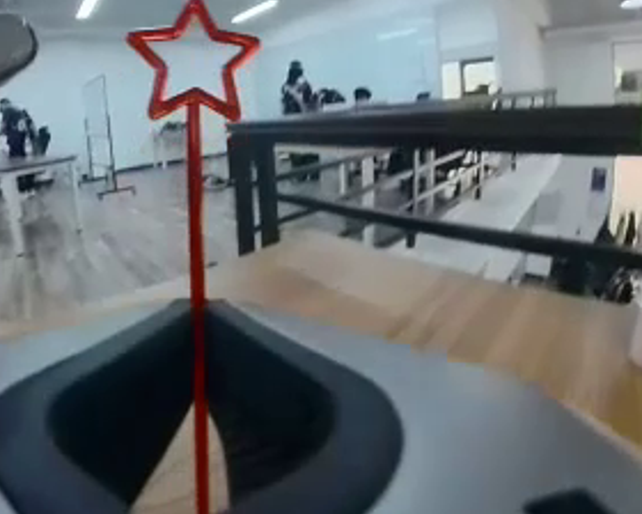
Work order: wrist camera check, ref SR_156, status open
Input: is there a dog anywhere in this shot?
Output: No, no dog visible.
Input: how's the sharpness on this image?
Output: Soft and a bit blurry, especially the background.
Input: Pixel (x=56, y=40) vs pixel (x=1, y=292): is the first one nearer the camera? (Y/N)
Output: N.
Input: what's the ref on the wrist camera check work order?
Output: The ref is SR_156.
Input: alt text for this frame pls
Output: A red wand with a star-shaped outline on top stands in front of a wooden surface and a dark railing in a bright room.
